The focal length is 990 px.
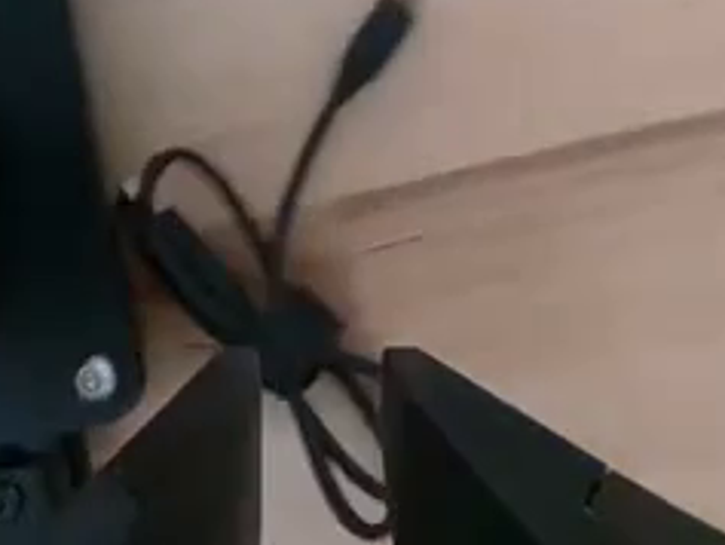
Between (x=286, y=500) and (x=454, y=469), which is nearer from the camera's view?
(x=454, y=469)

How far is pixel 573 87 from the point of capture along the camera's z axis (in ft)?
0.745

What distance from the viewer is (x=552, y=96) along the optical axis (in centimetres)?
22.8

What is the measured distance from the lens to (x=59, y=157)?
21.8cm

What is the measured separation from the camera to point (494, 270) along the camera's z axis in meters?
0.230

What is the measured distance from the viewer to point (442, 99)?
0.230 meters

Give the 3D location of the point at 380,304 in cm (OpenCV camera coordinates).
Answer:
(0.3, 0.7, 23.3)

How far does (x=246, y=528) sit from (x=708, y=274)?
164mm

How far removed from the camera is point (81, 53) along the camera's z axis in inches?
8.67

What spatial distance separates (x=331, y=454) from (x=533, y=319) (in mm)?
56

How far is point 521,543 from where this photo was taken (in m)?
0.068

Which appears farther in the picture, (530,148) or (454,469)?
(530,148)

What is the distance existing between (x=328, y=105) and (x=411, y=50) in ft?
0.075

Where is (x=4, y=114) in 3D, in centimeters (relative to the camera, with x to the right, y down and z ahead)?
(-8.2, -3.6, 21.8)

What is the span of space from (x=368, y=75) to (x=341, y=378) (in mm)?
71

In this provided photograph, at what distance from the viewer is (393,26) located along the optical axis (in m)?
0.229
